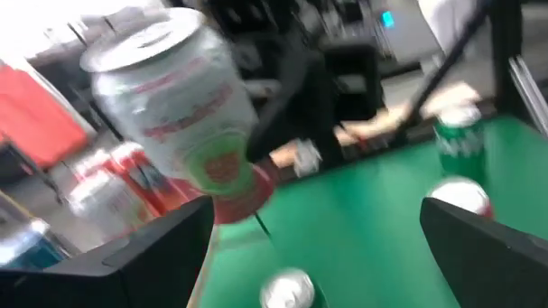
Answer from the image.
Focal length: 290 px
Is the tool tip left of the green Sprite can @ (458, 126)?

Yes.

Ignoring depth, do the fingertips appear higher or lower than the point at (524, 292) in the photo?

Higher.

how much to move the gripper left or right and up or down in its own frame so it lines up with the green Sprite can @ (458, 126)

224 mm to the right, then 43 mm down.

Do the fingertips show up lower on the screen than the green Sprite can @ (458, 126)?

Yes.

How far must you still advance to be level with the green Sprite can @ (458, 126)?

About 306 mm.

